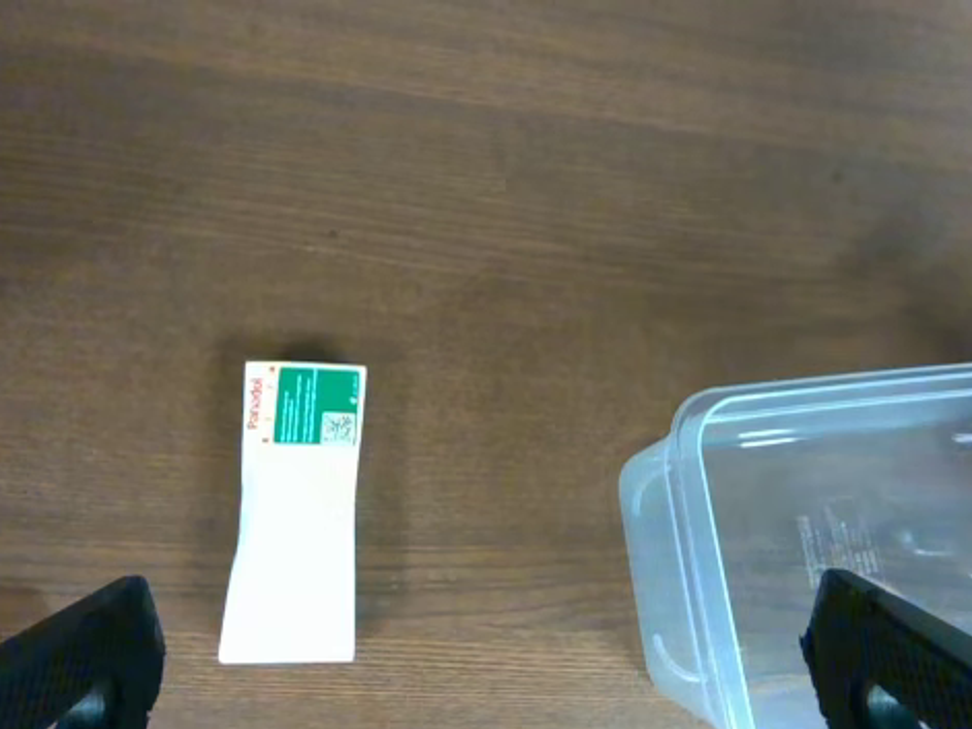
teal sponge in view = NO.
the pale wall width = No pale wall visible.
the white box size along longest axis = 12.0 cm.
